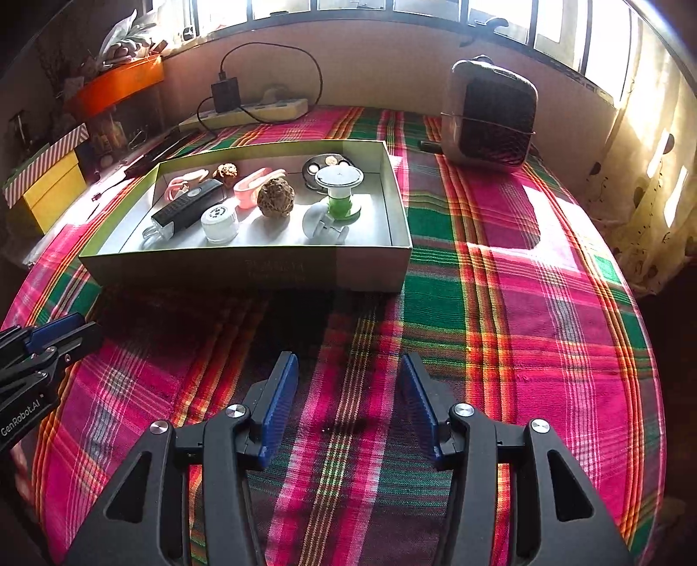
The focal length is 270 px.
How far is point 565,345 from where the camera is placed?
130mm

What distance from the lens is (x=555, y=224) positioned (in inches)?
8.47

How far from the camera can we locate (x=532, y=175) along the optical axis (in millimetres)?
292

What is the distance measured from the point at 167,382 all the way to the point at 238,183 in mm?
164

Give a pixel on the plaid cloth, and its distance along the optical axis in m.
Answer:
(501, 305), 0.150 m

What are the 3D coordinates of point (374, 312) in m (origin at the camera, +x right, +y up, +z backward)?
(0.015, -0.011, -0.147)

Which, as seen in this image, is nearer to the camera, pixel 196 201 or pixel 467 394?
pixel 467 394

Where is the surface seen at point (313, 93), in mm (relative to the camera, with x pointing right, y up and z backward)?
(-66, 403, -431)

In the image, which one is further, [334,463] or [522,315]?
[522,315]

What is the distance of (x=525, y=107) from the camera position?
0.635 feet

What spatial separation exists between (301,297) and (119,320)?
0.450 ft

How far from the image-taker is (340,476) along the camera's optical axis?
95mm

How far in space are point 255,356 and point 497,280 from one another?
0.159 metres

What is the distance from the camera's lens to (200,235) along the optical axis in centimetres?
18.7

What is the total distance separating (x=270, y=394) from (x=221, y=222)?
0.131 metres

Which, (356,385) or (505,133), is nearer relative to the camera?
(356,385)

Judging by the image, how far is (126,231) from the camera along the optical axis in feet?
0.604

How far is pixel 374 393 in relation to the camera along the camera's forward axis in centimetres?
11.9
